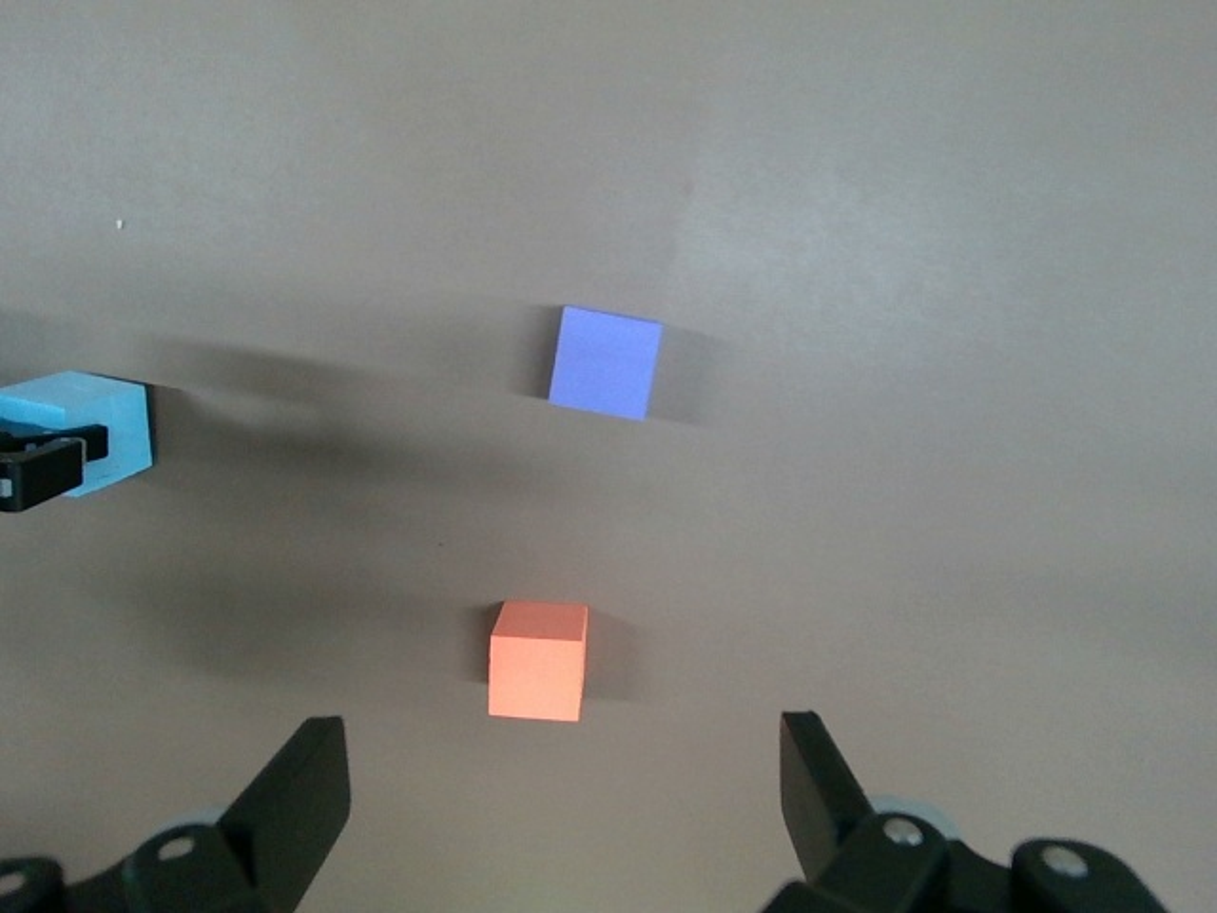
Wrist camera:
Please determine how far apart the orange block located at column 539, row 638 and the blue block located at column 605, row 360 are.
19.2 cm
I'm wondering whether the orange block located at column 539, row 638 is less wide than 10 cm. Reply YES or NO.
YES
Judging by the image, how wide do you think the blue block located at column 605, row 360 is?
5.7 cm
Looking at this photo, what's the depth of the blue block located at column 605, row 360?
44.4 cm
